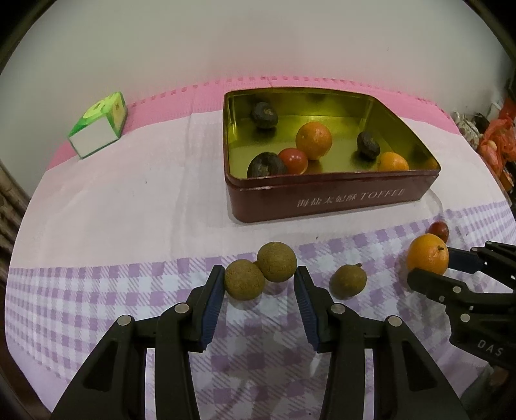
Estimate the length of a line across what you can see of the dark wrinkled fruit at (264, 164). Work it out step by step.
Actual size ≈ 3.2 cm
Edge pixels: (248, 166), (283, 162)
Size in pixels = sqrt((283 - 248)^2 + (166 - 162)^2) = 35 px
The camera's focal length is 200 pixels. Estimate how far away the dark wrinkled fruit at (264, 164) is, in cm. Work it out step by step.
Distance from the camera = focal length * actual size / size in pixels = 200 * 3.2 / 35 = 18.3 cm
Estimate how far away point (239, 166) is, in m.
0.211
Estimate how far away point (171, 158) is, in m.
0.225
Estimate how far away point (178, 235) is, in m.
0.167
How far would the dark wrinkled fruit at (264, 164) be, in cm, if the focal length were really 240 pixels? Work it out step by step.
Distance from the camera = focal length * actual size / size in pixels = 240 * 3.2 / 35 = 21.9 cm
